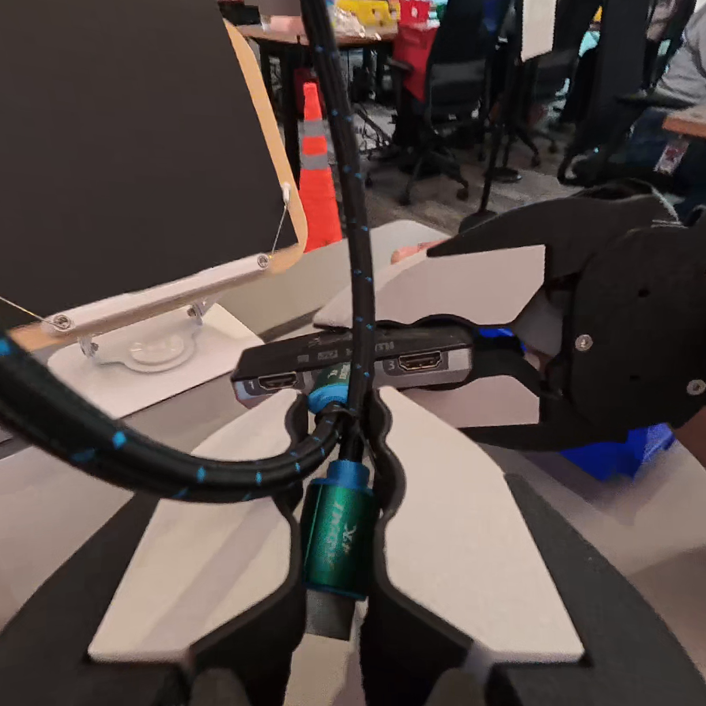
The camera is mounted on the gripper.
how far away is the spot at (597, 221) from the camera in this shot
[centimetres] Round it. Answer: Close to 16 cm.
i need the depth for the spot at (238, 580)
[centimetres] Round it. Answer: That's 7 cm.
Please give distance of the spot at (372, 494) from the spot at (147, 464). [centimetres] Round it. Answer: Roughly 6 cm in a straight line.
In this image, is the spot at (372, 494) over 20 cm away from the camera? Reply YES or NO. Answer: NO
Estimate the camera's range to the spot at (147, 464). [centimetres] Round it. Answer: 6 cm or so.
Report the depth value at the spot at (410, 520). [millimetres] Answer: Around 79 mm.
